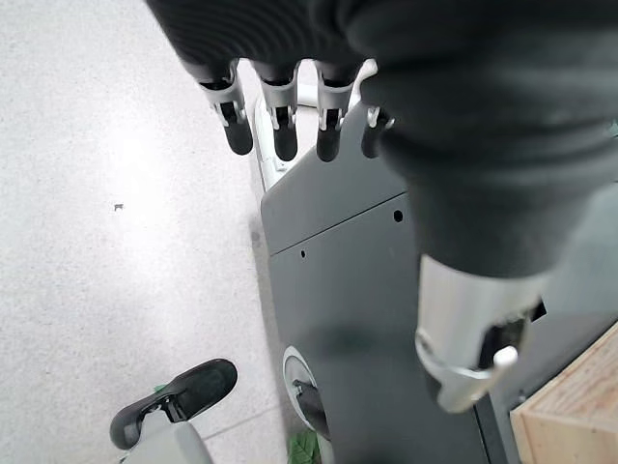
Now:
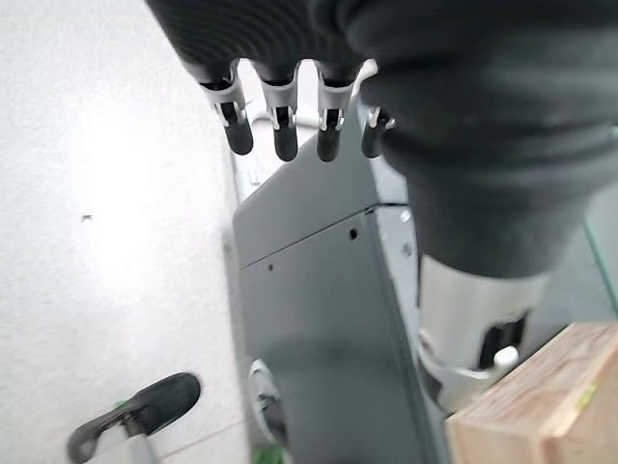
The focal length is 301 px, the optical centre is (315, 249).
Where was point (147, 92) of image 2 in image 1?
[170, 79]
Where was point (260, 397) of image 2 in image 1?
[295, 383]
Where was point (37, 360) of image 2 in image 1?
[79, 346]
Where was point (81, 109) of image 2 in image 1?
[108, 99]
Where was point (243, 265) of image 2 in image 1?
[275, 251]
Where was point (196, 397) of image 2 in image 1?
[233, 383]
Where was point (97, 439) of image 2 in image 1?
[140, 422]
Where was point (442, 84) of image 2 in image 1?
on the gripper
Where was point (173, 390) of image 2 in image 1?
[210, 375]
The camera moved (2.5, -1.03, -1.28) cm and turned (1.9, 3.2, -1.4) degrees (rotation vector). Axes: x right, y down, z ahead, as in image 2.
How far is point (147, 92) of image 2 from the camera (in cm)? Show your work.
Same point in image 1: (170, 79)
Lens distortion: small
With the camera's turn undone = (170, 79) rotated by (-1.9, -3.2, 1.4) degrees = (156, 84)
Shift in x = 156 - 147 = 9 px, too small to triangulate
Depth ≈ 65.2 cm
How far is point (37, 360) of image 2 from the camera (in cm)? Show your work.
Same point in image 1: (79, 346)
Lens distortion: small
With the camera's turn undone = (79, 346) rotated by (-1.9, -3.2, 1.4) degrees = (45, 356)
Shift in x = 45 - 37 = 8 px, too small to triangulate
Depth ≈ 44.4 cm
